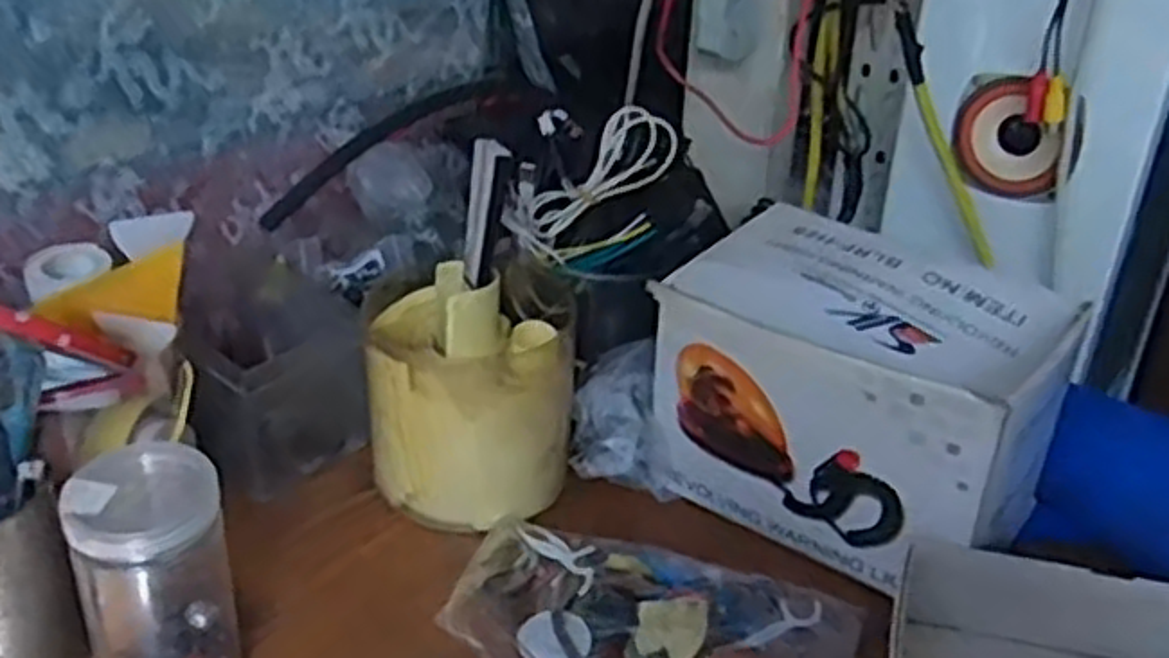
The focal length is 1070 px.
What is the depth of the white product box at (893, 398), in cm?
62.8
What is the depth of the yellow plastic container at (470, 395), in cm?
65.2
